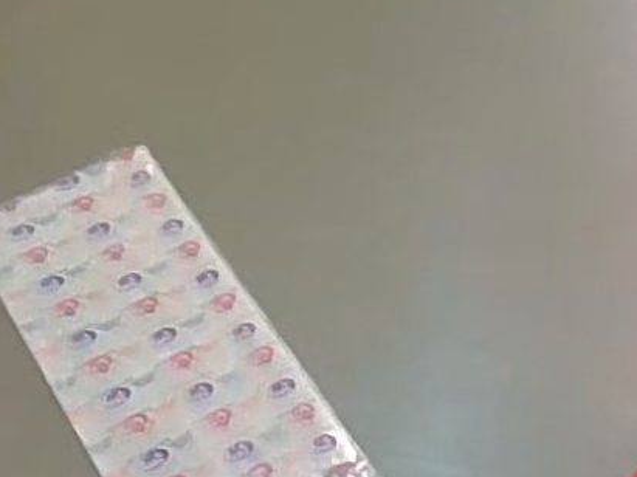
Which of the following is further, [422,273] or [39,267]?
[422,273]

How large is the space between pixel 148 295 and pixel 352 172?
25.4cm

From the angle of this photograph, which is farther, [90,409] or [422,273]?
[422,273]

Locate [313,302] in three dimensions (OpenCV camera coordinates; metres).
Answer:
(-0.005, 0.058, 0.849)

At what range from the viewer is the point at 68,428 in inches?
24.85

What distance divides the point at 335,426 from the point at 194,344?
0.12 metres

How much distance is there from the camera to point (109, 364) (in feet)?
2.17

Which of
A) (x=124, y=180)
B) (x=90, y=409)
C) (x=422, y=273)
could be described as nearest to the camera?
(x=90, y=409)

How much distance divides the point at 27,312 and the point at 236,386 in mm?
161

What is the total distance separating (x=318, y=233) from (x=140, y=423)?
285 millimetres

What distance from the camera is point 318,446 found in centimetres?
63.2

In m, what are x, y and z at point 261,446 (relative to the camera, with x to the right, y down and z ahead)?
(-0.038, 0.139, 0.630)

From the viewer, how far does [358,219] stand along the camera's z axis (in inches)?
34.23

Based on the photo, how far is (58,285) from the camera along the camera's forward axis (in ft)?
2.28

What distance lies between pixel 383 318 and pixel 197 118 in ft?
0.80

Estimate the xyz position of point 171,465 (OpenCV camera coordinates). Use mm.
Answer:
(-97, 150, 620)

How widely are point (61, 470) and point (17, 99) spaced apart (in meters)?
0.34

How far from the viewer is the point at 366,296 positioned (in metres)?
0.86

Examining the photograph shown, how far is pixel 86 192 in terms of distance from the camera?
742 mm

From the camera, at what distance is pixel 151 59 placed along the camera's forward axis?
0.86 metres

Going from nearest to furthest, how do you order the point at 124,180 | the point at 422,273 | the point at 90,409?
the point at 90,409 < the point at 124,180 < the point at 422,273

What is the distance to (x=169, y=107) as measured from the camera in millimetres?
857
